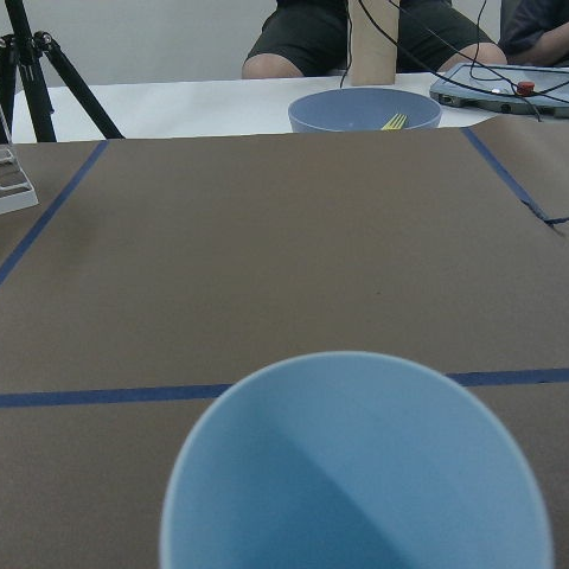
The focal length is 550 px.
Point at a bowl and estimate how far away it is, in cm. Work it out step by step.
Position in the image: (352, 107)
Opposite edges: (288, 111), (440, 107)
Apparent span = sqrt((440 - 288)^2 + (111 - 107)^2) = 152 px
Real span: about 19.8 cm
Depth = focal length * real span / apparent span = 550 * 19.8 / 152 = 71.6 cm
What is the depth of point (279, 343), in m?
0.320
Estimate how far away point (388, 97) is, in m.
0.780
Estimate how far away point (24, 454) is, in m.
0.258
